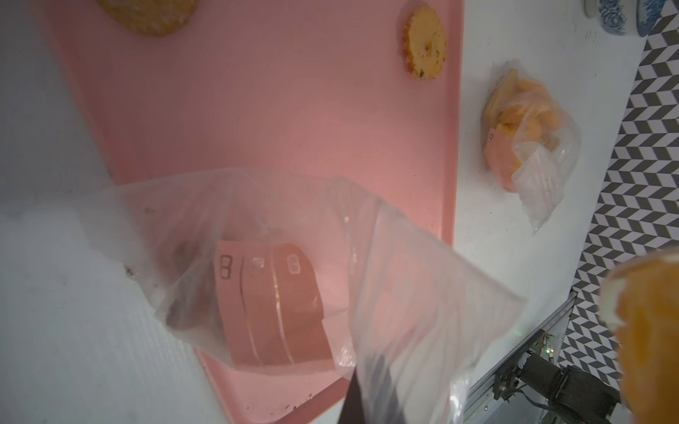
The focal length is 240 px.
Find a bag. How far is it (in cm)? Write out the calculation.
Position in the image: (531, 149)
Edges: (492, 93), (563, 189)
Size in pixels = √((563 − 492)² + (189 − 93)²) = 119 px
Real size ≈ 11.1 cm
Distance = focal length × real size ÷ size in pixels = 240 × 11.1 ÷ 119 = 22.4 cm
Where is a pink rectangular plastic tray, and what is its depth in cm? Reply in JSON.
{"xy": [279, 84], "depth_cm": 13.5}
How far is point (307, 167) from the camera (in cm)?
15.7
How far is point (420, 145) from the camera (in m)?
0.21
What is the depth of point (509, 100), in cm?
23.9
